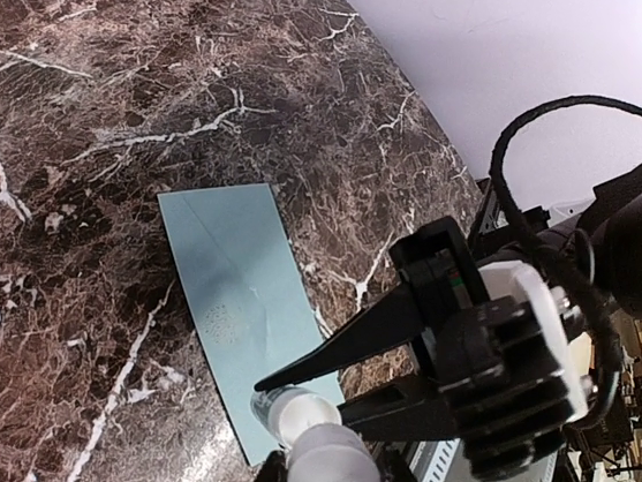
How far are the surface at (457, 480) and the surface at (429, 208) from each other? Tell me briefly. Around 36.9 cm, point to point.
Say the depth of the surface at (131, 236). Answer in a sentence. It's about 26.4 cm away.
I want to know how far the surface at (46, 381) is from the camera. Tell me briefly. Looks like 19.4 cm.
